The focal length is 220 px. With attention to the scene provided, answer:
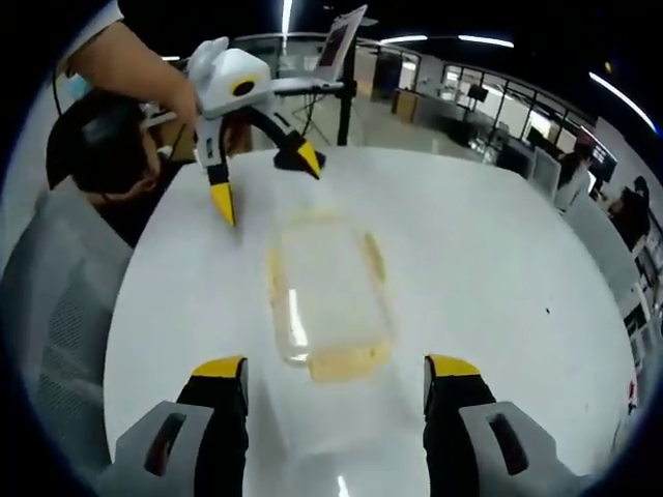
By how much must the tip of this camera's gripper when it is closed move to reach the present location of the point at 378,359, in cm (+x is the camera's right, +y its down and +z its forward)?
(2.7, 3.5, 4.4)

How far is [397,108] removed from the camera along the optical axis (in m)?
3.646

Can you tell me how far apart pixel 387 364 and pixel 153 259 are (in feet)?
0.987

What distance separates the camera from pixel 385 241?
0.884 feet

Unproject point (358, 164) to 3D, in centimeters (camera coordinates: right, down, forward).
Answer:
(5.0, -18.5, 42.2)

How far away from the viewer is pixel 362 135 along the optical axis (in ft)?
9.056

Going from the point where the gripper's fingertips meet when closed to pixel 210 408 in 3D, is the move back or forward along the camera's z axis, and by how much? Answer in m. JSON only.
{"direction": "back", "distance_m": 0.072}

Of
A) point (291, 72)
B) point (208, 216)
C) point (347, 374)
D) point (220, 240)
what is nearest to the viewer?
point (347, 374)

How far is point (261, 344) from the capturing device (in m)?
0.172

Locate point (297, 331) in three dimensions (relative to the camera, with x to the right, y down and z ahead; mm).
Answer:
(-32, 68, 183)

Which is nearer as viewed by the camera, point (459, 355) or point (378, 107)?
point (459, 355)

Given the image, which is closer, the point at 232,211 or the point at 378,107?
the point at 232,211

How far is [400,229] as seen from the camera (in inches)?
11.38

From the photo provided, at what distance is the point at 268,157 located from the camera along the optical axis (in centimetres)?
41.5

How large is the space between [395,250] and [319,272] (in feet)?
0.322

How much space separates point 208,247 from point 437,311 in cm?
27.2

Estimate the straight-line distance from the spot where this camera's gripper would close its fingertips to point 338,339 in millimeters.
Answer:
58

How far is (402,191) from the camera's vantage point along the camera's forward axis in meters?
0.363

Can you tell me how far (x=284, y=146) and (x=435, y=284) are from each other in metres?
0.235

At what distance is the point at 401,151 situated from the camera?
511mm

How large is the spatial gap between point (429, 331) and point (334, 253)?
134 millimetres

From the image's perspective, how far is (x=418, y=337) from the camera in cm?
18.7

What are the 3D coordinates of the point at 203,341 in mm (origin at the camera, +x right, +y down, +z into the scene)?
(-120, 79, 164)

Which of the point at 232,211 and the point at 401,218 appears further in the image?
the point at 401,218

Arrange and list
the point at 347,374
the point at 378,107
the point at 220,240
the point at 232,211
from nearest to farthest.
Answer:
the point at 347,374
the point at 232,211
the point at 220,240
the point at 378,107

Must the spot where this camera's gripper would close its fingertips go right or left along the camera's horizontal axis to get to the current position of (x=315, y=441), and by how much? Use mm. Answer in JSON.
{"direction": "left", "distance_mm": 26}

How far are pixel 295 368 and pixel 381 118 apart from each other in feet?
14.334
